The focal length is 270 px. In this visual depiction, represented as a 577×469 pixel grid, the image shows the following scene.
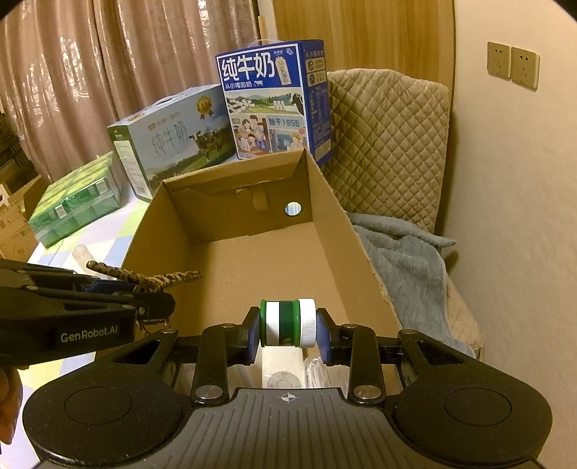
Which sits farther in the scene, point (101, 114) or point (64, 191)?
point (101, 114)

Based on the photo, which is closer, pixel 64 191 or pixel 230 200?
pixel 230 200

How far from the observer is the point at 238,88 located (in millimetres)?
514

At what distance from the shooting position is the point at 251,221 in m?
0.420

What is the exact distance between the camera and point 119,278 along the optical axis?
162mm

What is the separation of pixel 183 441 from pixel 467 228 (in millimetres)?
891

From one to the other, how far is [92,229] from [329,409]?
69.5 centimetres

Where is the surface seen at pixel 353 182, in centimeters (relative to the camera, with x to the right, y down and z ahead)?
(17.4, -17.9, 69.4)

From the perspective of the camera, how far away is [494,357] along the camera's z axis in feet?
1.950

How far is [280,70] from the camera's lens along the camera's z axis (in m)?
0.436

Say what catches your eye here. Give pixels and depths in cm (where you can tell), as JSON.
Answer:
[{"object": "cardboard box", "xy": [324, 202]}, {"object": "small green bottle", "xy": [285, 323], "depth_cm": 13.4}]

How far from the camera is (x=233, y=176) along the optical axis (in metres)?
0.362

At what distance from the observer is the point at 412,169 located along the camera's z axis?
2.218ft

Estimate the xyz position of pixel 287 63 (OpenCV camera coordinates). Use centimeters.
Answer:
(-0.2, -34.6, 41.6)

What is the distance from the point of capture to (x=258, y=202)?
39.7 centimetres

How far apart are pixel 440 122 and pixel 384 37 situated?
275mm

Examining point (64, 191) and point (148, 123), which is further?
point (64, 191)

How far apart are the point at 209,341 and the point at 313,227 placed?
0.359m
